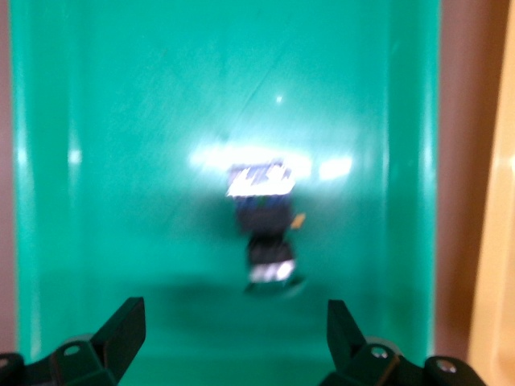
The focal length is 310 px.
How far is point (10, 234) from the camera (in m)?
0.21
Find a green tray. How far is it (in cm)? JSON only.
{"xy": [142, 96], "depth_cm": 20.7}
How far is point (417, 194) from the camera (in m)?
0.18
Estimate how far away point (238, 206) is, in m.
0.18
